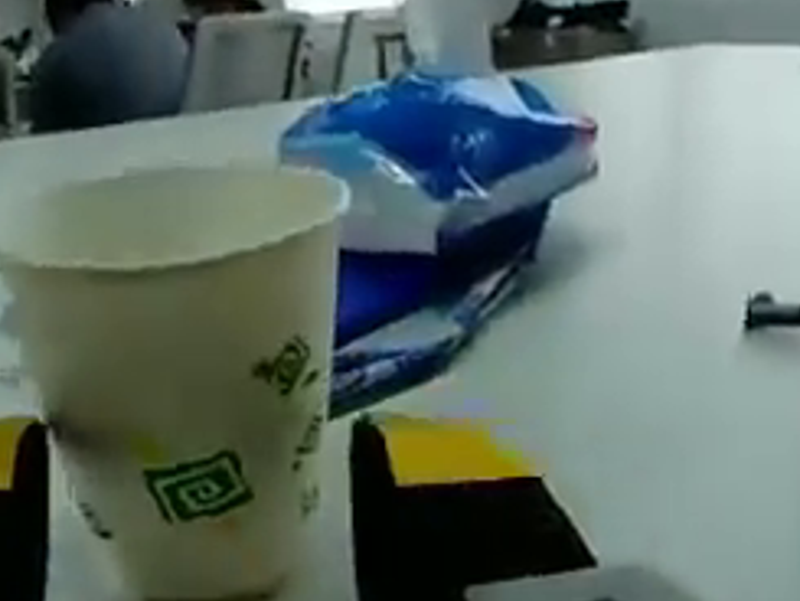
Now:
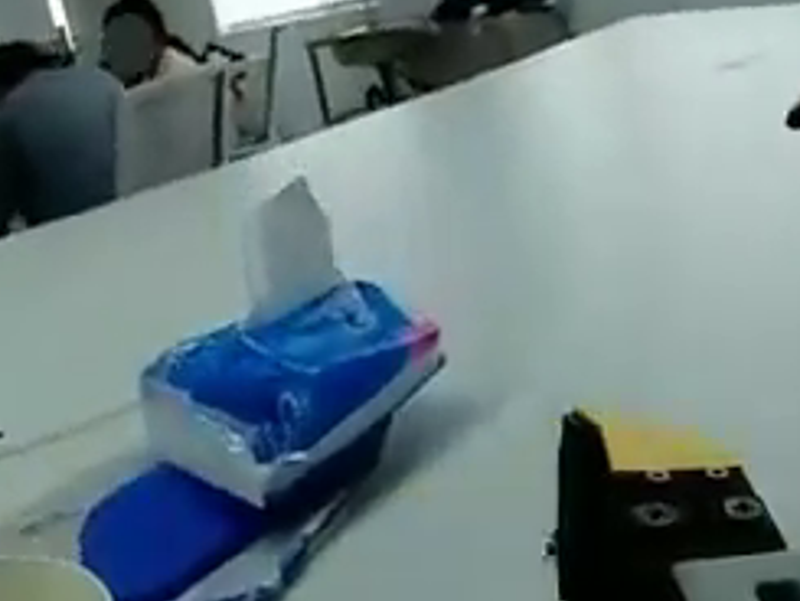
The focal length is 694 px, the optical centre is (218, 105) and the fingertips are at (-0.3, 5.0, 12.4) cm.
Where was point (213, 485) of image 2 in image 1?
[371, 250]
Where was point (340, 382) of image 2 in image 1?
[510, 133]
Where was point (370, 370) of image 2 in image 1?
[537, 134]
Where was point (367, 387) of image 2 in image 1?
[534, 151]
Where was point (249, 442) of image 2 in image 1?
[421, 181]
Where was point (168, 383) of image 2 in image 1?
[318, 134]
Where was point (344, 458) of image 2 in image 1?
[511, 226]
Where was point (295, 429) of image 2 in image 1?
[471, 171]
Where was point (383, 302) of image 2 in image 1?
[537, 94]
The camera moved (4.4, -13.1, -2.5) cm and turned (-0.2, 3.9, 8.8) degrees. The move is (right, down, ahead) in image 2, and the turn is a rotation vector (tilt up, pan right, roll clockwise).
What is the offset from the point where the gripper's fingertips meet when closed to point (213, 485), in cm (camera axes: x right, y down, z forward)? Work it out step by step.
Same point in image 1: (371, 250)
Lens distortion: too large to triangulate
Depth ≈ 30.5 cm
Right of the camera ≈ -0.2 cm
Down from the camera ≈ 18.7 cm
From the fingertips = (right, down, depth) - fingertips = (-0.2, 18.7, 30.5) - (-0.3, 5.0, 12.4) = (0.1, 13.7, 18.1) cm
If I closed now, would that point be between the fingertips? no
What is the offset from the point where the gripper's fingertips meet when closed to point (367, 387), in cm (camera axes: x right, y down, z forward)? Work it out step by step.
Same point in image 1: (534, 151)
Lens distortion: too large to triangulate
Depth ≈ 29.7 cm
Right of the camera ≈ 6.9 cm
Down from the camera ≈ 13.0 cm
From the fingertips = (right, down, depth) - fingertips = (6.9, 13.0, 29.7) - (-0.3, 5.0, 12.4) = (7.2, 8.0, 17.3) cm
If I closed now, would that point be between the fingertips? no
